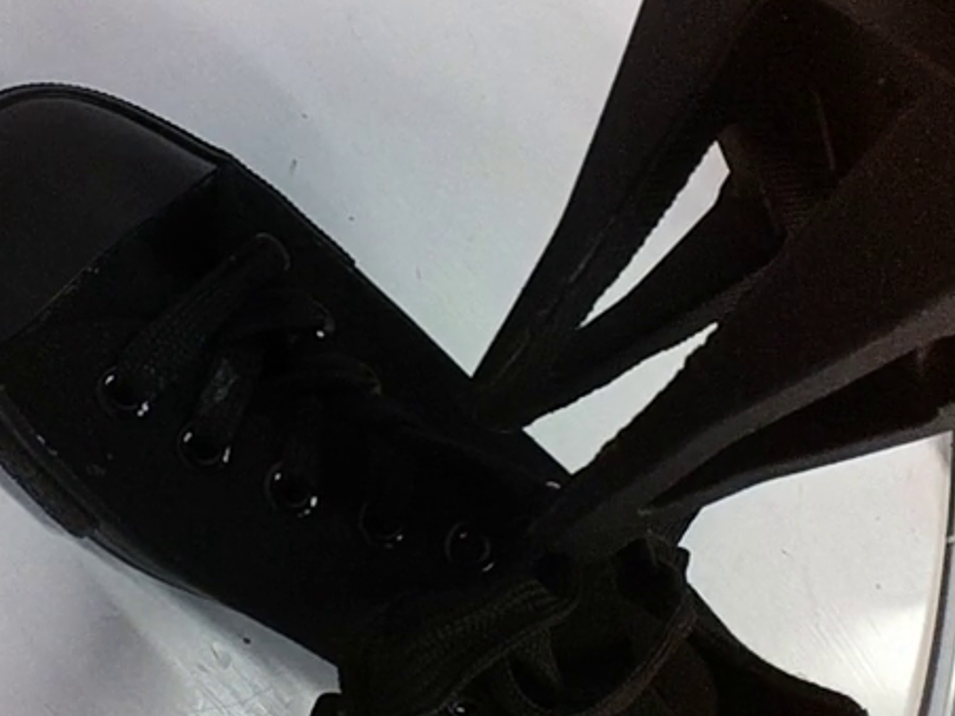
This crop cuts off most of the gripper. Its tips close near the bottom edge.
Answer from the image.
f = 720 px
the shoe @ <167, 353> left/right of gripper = left
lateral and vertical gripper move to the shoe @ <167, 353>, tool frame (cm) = left: 4, up: 4
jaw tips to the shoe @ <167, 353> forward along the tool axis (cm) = 4
